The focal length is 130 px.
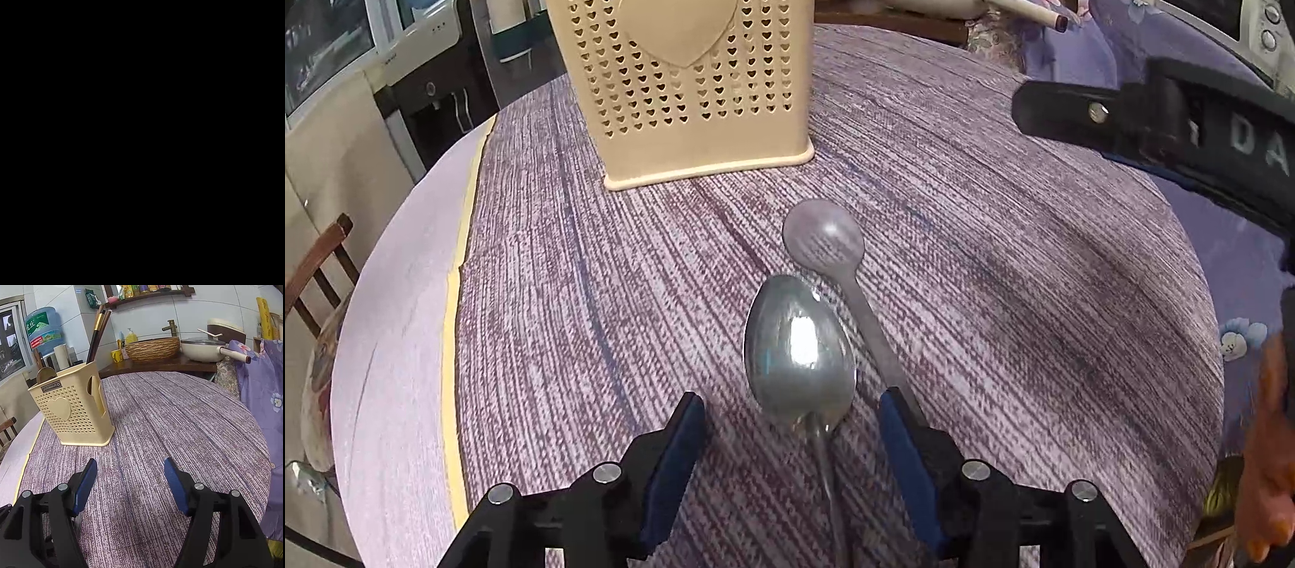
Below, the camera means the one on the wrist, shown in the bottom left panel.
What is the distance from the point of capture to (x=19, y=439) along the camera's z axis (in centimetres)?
33.4

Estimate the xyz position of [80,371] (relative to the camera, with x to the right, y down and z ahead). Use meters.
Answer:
(-0.085, -0.079, 0.165)

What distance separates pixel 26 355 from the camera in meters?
0.671

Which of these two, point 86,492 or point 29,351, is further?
point 29,351

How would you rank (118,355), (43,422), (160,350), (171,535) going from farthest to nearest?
1. (118,355)
2. (160,350)
3. (43,422)
4. (171,535)

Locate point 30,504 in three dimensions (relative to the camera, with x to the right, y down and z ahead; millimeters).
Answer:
(-62, 46, 46)

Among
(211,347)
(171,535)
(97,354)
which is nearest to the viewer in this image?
(171,535)

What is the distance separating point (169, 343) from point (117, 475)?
74.8 cm

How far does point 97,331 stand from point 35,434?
1.215ft

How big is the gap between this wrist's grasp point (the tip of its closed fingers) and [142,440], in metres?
0.125

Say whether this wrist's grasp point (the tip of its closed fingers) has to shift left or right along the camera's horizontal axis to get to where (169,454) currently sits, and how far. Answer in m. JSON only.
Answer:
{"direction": "right", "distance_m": 0.056}

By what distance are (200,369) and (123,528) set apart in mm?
737

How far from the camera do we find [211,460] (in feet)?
0.619

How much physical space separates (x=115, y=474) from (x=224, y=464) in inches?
6.87

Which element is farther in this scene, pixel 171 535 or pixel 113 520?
pixel 113 520

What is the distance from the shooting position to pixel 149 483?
0.587ft

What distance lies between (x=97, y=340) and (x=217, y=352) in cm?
62.8

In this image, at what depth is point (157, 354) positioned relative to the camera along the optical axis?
694 millimetres

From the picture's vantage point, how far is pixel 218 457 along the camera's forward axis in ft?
0.622

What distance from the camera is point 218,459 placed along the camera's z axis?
0.610 feet

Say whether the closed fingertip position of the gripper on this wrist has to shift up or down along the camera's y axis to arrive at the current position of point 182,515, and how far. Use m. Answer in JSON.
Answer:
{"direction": "down", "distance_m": 0.073}

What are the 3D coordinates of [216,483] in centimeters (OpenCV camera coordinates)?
(10.7, 8.0, 15.5)

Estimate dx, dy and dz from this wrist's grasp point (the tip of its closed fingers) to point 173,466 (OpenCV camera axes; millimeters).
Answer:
(35, -4, -29)

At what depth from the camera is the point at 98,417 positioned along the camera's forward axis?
0.224 m

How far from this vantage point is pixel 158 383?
1.505 ft

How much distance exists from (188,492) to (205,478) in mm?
118

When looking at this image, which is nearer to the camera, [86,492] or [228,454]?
[86,492]
